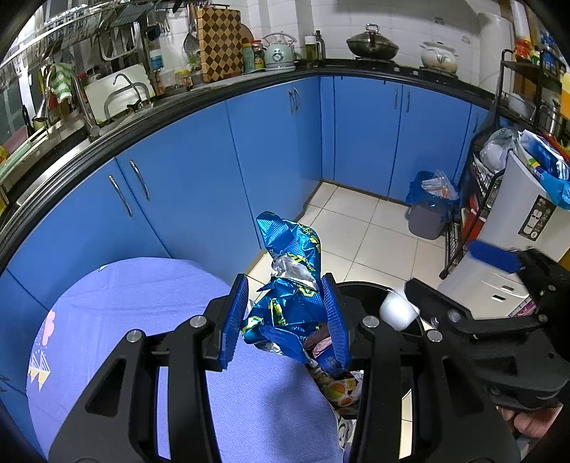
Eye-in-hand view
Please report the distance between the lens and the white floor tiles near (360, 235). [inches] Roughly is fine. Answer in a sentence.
Along the camera's viewing axis, the white floor tiles near (360, 235) is 44 in out.
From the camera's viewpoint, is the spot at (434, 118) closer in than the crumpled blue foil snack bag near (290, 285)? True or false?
false
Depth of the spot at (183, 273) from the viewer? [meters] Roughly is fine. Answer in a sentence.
Looking through the camera, the spot at (183, 273) is about 0.30 m away.
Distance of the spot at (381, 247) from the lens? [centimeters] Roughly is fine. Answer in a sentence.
Looking through the camera, the spot at (381, 247) is about 104 cm away.
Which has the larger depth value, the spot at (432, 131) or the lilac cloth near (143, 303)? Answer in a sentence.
Of the spot at (432, 131) and the lilac cloth near (143, 303), the camera is farther from the spot at (432, 131).
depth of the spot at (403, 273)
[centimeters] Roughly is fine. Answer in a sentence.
Along the camera's viewing axis, the spot at (403, 273) is 91 cm out.
